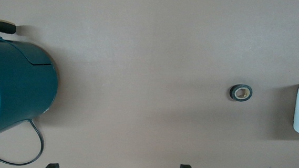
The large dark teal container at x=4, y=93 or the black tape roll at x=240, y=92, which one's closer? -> large dark teal container
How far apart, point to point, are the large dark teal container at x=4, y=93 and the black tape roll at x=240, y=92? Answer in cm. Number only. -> 59.4
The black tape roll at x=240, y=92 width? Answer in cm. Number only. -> 6.2
